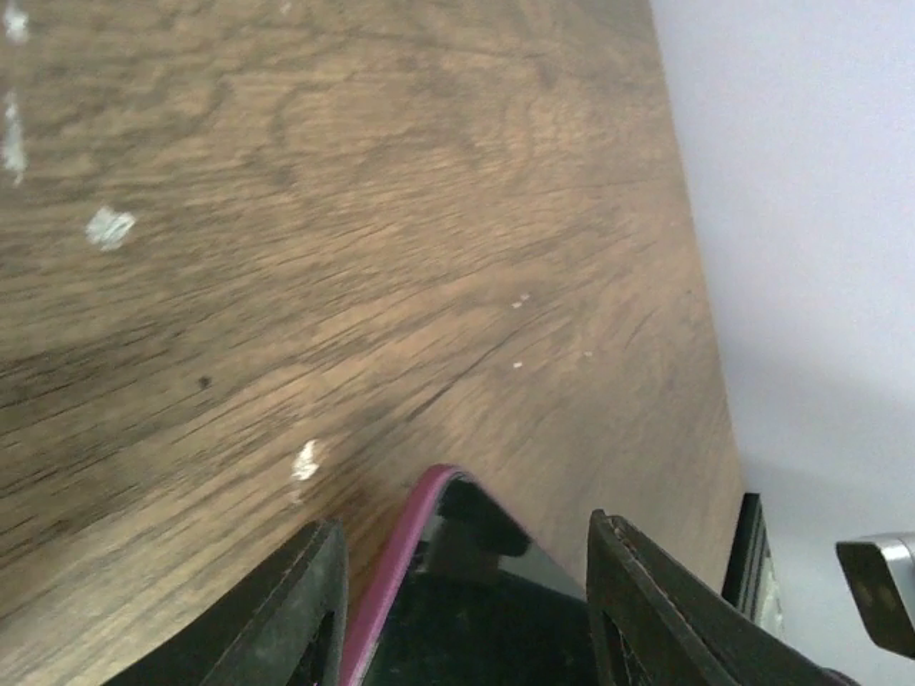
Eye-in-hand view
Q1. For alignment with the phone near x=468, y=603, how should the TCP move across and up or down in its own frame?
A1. right: 0.001 meters, then down: 0.051 meters

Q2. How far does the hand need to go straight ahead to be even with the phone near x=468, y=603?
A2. 0.033 meters

